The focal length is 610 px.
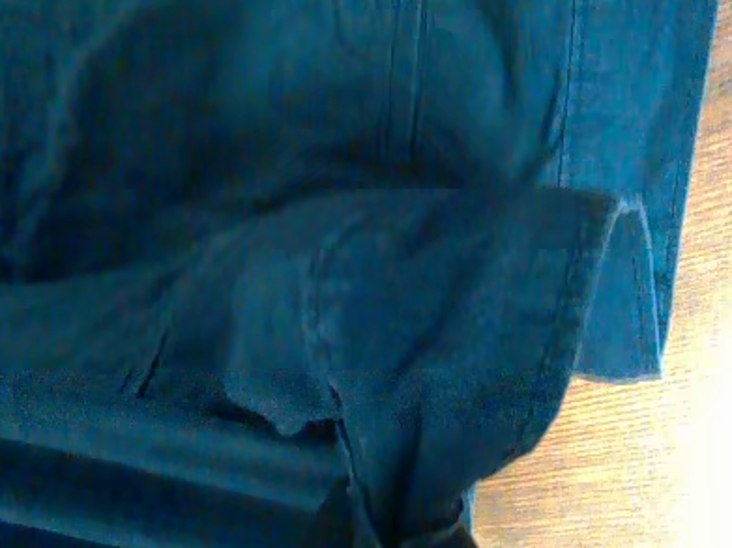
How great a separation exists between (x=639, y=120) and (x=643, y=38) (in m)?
0.03

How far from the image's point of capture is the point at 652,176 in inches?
7.54

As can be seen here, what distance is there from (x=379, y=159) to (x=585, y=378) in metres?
0.11

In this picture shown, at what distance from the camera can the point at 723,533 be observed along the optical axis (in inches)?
7.79

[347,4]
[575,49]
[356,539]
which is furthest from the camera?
[347,4]

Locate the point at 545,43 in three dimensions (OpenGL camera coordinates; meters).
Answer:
(0.057, 0.073, -0.191)

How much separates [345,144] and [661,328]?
0.13 meters

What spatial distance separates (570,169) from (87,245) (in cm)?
18.6

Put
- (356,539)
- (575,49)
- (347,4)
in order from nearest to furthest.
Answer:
1. (356,539)
2. (575,49)
3. (347,4)

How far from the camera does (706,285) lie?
0.20 metres

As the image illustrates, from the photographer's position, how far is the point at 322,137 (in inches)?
8.58

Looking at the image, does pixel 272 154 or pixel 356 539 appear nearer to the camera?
pixel 356 539

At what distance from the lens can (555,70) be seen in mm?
191

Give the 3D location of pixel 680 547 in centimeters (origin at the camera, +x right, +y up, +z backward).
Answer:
(10.9, -9.4, -20.3)

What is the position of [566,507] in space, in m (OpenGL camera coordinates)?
(0.073, -0.086, -0.217)

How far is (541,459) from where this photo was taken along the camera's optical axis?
22.0cm

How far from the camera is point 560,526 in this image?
219 millimetres

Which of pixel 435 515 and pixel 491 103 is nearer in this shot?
pixel 435 515

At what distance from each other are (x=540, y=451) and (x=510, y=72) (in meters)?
0.13

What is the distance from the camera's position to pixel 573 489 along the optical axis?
0.709 feet

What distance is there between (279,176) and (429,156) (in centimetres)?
5.6

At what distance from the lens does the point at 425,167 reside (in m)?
0.21

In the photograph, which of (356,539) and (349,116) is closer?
(356,539)
